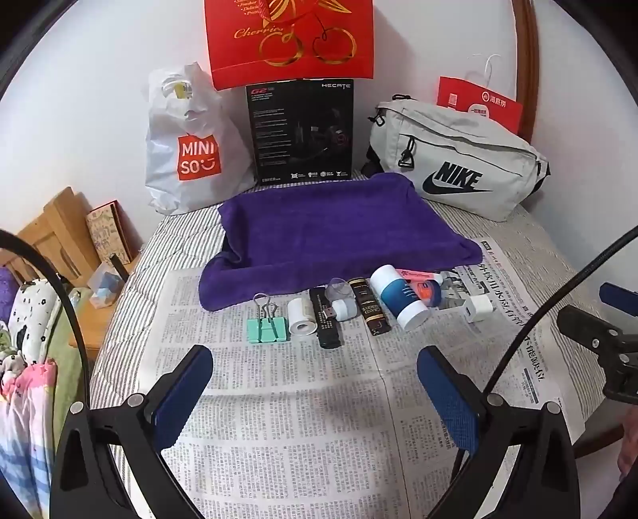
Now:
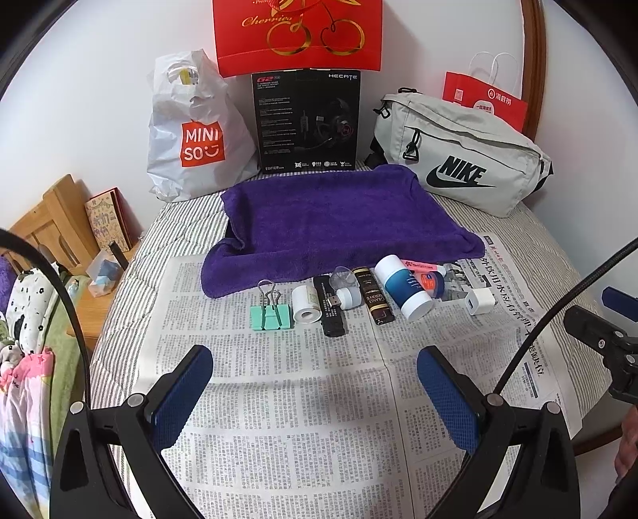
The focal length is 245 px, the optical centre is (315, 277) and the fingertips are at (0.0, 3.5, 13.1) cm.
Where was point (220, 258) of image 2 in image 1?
[217, 271]
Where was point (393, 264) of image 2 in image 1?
[389, 274]
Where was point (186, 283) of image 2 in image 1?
[184, 296]
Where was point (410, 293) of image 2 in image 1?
[406, 303]
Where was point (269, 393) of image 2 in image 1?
[266, 405]
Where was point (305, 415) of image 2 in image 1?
[301, 426]
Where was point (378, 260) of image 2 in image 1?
[374, 270]
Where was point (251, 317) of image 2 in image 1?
[248, 330]
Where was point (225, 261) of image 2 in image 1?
[221, 274]
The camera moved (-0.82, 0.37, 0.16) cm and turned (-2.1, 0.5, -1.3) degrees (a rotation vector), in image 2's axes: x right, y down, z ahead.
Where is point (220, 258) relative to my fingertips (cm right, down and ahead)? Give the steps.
Match in image 1: (217, 271)
Lens distortion: small
Without the rotation = (217, 271) rotated by (2.1, -0.5, 1.3) degrees = (215, 260)
Disparity in x = 215 - 220 = -5 px, too small to triangulate
Estimated depth: about 27.7 cm
Right of the camera: about -11.3 cm
Down from the camera: about -2.3 cm
Offset = (right, down, depth) - fingertips = (-11.3, -2.3, 27.7) - (0.0, 3.5, 13.1) = (-11.3, -5.8, 14.6) cm
Would closing now pinch that exact spot? no
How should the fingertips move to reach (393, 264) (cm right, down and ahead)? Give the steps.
Match in image 1: (389, 274)
Lens distortion: small
Without the rotation = (389, 274) rotated by (2.1, -0.5, 1.3) degrees = (387, 267)
Disparity in x = 387 - 393 = -6 px, too small to triangulate
Estimated depth: about 27.0 cm
Right of the camera: about 9.0 cm
Down from the camera: about -1.4 cm
Offset = (right, down, depth) - fingertips = (9.0, -1.4, 27.0) - (0.0, 3.5, 13.1) = (9.0, -4.9, 13.9) cm
Would closing now pinch that exact spot? no
